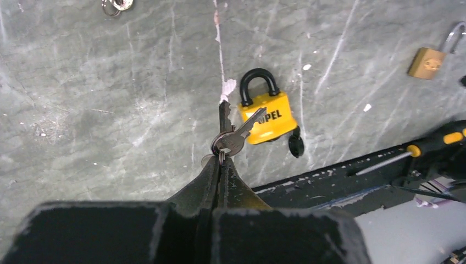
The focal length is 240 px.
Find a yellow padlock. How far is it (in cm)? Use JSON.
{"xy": [277, 123], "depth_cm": 21.4}
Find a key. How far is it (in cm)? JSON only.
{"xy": [230, 140], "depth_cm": 14.2}
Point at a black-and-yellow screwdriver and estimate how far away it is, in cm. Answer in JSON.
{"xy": [449, 136], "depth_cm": 32.4}
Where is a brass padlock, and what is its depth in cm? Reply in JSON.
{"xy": [429, 57], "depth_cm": 25.8}
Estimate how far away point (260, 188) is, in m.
0.288
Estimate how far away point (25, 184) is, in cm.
19.9
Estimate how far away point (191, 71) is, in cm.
19.8
